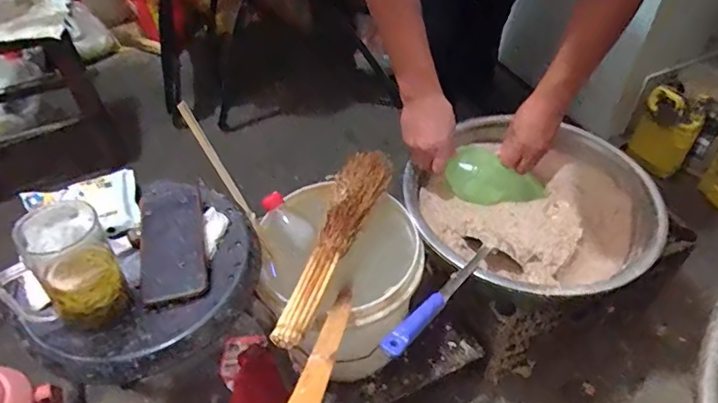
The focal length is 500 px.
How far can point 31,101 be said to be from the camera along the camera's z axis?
1.469 m

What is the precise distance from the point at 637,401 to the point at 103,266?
0.932 m

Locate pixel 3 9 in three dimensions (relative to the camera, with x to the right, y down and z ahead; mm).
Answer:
(-759, -411, 1091)

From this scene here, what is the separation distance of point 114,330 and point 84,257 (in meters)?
0.090

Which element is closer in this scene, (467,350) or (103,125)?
(467,350)

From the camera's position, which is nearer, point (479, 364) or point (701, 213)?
point (479, 364)

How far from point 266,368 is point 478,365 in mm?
409

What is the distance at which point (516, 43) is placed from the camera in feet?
4.683

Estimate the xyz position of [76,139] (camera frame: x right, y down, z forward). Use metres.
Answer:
(-0.730, -0.161, 1.313)

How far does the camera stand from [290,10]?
1.658 metres

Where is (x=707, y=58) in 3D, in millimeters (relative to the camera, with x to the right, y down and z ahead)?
(900, -370, 1282)

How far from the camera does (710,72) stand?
49.33 inches

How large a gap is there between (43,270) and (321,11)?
4.604ft

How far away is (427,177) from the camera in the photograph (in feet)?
2.875

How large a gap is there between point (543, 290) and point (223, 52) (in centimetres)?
123.9

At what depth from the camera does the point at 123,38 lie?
169.2cm

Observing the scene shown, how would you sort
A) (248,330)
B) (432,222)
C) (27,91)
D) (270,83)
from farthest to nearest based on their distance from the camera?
1. (270,83)
2. (27,91)
3. (248,330)
4. (432,222)

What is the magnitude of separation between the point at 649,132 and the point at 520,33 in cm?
43.8

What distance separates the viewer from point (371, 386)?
0.856 metres

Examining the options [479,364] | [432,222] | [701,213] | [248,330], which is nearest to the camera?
[432,222]

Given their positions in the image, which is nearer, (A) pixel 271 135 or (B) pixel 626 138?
(B) pixel 626 138

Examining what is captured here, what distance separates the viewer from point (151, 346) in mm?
556

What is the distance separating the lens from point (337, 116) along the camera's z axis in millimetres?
1628
